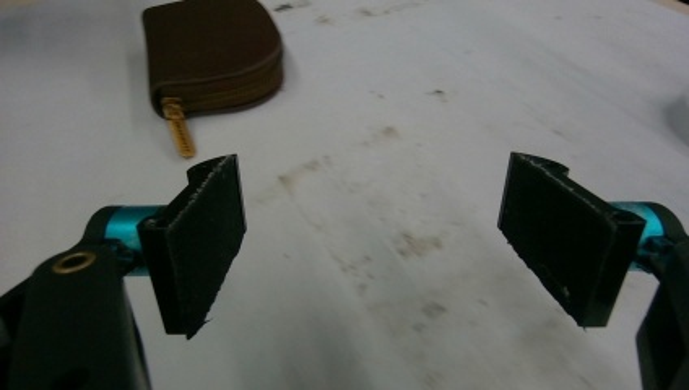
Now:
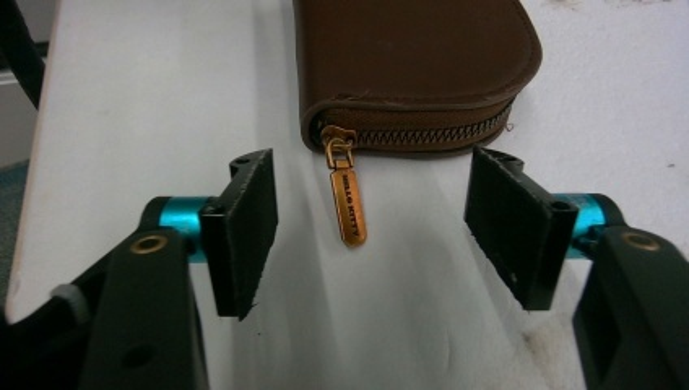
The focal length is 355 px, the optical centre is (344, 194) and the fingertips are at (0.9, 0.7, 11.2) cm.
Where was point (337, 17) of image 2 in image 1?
[166, 44]
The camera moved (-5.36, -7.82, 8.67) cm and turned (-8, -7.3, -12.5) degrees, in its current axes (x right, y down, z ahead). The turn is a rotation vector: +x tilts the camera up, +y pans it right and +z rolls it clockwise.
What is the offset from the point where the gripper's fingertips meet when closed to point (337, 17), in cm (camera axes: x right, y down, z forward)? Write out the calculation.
Match in image 1: (166, 44)
Lens distortion: small
With the camera's turn undone = (166, 44) rotated by (8, 7.3, 12.5) degrees = (250, -41)
Disparity in x = 250 - 337 = -87 px
Pixels from centre = 250 - 344 = -94 px
Depth = (focal length · move right - pixels from centre · move ahead) / disparity = (355 · (-5.36) - (-94) · 8.67) / (-87) = (-1902.8 - (-814.98)) / (-87) = -1087.82 / (-87) = 12.5 cm
Right of the camera = (x - centre x) · depth / focal length = (337 - 344) · 12.5 / 355 = -0.2 cm
Down from the camera = (y - centre y) · depth / focal length = (17 - 194) · 12.5 / 355 = -6.2 cm
Offset = (right, down, depth) - fingertips = (-0.2, -6.2, 12.5) - (0.9, 0.7, 11.2) = (-1.1, -6.9, 1.3) cm
Is that point where the fingertips would close? no
